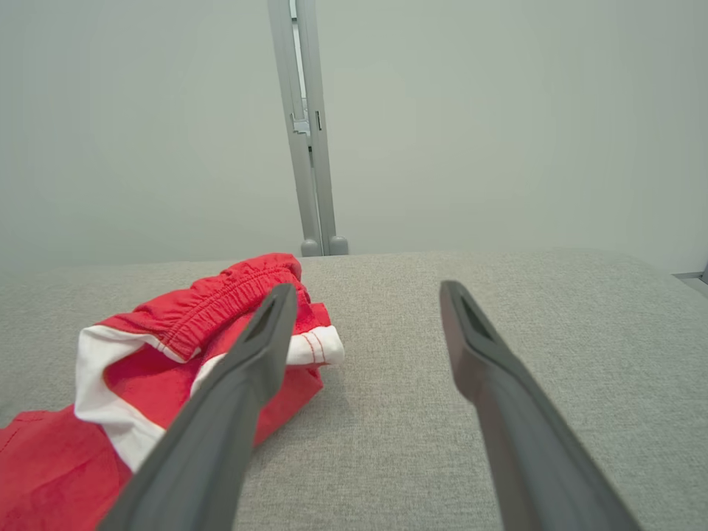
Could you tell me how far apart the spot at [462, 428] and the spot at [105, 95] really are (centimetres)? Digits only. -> 72.8
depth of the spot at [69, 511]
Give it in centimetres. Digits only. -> 18.6
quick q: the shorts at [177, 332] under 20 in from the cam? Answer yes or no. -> Yes.
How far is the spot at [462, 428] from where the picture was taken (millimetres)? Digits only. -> 232
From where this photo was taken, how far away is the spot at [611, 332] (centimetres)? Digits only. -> 31.1
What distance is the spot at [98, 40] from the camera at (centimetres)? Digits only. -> 56.9
